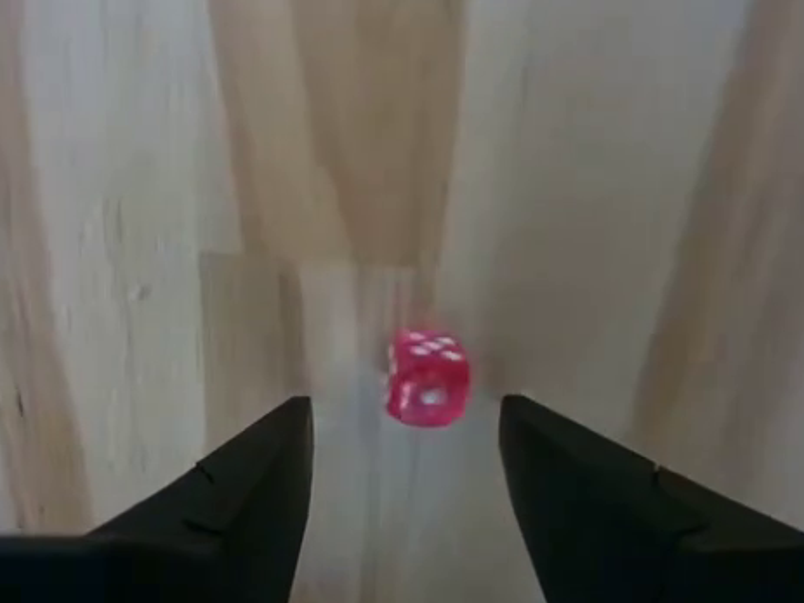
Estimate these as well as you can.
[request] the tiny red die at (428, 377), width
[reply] 15 millimeters wide.
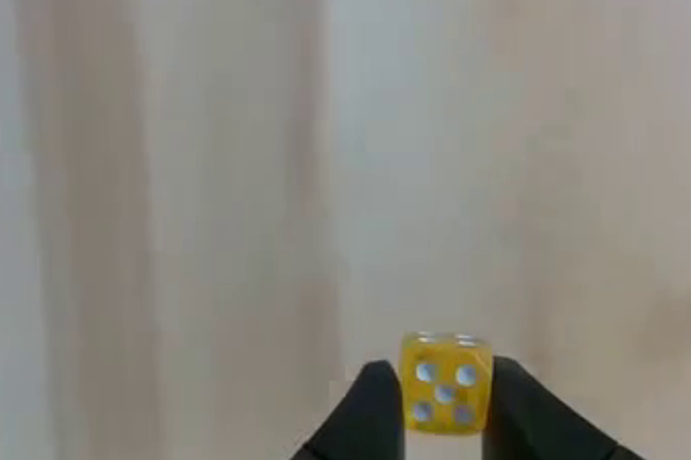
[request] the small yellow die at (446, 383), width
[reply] 13 millimeters wide.
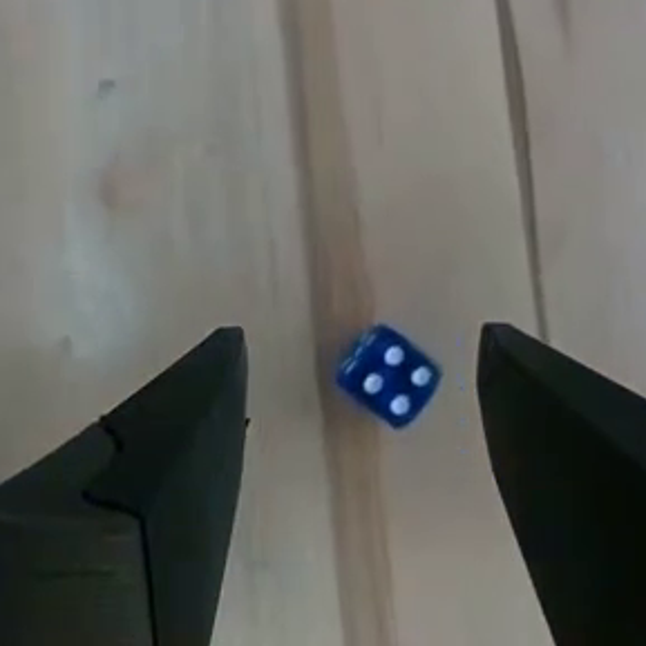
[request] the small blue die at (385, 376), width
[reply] 18 millimeters wide.
